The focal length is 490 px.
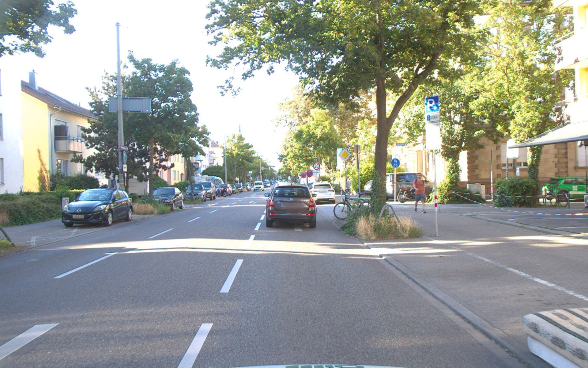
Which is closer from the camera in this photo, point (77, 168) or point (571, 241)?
point (571, 241)

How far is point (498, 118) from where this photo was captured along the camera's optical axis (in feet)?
103

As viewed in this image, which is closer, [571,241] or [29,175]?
[571,241]

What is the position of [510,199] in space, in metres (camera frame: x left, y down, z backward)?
(-10.68, 0.87, -24.94)

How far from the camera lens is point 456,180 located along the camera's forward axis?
32063 mm

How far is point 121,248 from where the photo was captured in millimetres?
12070

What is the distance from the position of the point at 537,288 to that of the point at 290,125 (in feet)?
186

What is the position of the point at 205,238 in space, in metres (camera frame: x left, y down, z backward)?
(2.52, 1.47, -13.28)

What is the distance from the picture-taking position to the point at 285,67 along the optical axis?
17269 millimetres

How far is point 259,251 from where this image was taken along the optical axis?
10926 millimetres

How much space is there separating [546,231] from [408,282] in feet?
24.2

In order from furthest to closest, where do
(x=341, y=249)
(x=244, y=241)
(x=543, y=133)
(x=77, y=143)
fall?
1. (x=77, y=143)
2. (x=543, y=133)
3. (x=244, y=241)
4. (x=341, y=249)

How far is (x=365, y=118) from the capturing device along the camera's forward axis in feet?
204

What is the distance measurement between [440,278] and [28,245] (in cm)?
1145

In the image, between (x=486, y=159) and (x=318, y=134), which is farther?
(x=318, y=134)

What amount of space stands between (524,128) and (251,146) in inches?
2349

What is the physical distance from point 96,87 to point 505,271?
38.1 m

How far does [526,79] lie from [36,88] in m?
40.7

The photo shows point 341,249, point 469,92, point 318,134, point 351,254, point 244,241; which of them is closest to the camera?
point 351,254

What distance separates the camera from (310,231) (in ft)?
51.7

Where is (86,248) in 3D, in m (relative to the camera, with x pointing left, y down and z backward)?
(5.39, 1.63, -12.54)

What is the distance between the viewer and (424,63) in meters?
15.3

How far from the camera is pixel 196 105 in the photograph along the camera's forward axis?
95.5 ft
